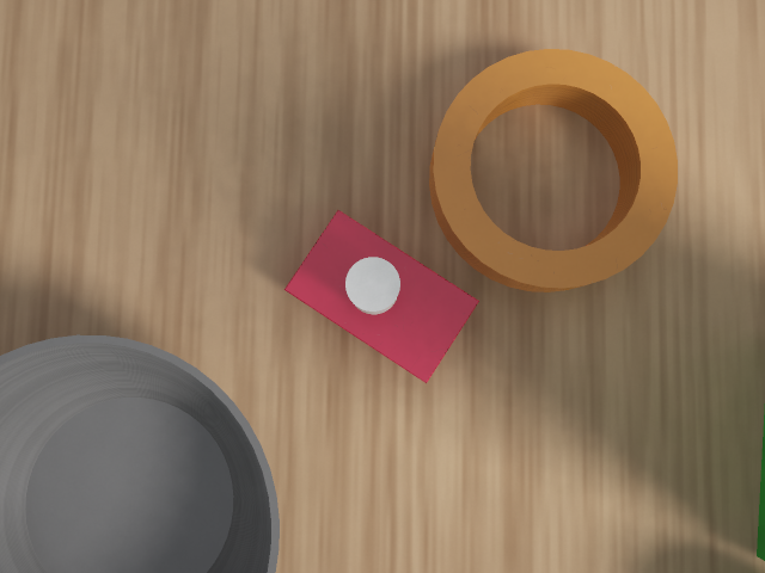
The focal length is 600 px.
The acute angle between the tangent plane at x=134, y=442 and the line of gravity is 90°.
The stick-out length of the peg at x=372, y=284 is 2.9 cm.
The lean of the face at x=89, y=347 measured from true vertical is 23°.
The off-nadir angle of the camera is 5°.
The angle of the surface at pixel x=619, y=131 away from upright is 0°.
